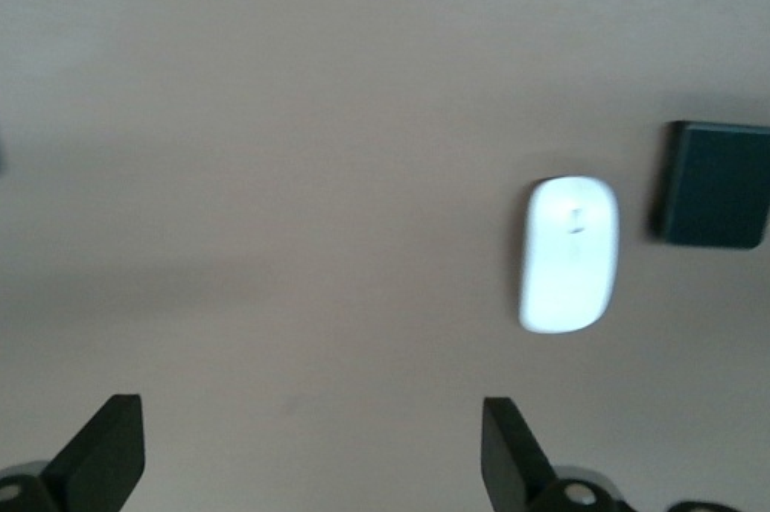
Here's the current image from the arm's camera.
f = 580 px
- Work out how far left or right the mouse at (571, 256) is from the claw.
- Right by 158mm
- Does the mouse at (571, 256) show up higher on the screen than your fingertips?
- Yes
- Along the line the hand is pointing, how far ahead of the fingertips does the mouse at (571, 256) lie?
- 221mm
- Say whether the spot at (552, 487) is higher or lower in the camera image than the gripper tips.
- Lower
